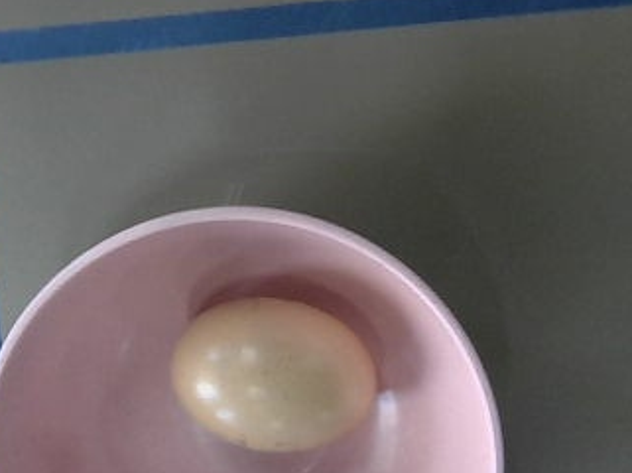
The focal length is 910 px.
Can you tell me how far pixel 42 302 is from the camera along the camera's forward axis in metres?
0.228

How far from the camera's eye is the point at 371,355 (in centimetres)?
26.9

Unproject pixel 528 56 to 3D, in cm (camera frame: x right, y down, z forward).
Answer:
(6.4, -5.4, 27.4)

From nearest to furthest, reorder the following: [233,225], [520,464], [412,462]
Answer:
[233,225]
[412,462]
[520,464]

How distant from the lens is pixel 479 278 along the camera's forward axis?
0.283 meters

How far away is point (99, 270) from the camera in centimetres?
23.3

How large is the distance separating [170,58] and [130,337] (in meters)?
0.085

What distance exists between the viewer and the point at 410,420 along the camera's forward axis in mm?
266

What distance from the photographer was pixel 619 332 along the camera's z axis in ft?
0.935

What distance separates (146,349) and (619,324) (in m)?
0.145

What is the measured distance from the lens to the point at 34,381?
0.244m

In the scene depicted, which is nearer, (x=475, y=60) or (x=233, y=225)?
(x=233, y=225)

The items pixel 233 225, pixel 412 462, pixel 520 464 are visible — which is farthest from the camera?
pixel 520 464

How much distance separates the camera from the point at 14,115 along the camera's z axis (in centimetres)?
27.7

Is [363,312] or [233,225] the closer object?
[233,225]

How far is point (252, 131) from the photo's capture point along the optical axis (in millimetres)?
277

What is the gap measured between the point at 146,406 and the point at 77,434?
0.074 feet

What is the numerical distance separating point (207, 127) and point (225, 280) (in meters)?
0.048

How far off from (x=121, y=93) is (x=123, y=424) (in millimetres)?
101

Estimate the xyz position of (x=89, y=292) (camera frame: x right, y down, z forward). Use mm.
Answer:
(-60, 15, 240)

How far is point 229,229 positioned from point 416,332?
0.060 m

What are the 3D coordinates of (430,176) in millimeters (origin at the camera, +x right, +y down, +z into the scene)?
(35, -18, 279)

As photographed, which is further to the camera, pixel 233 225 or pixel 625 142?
pixel 625 142
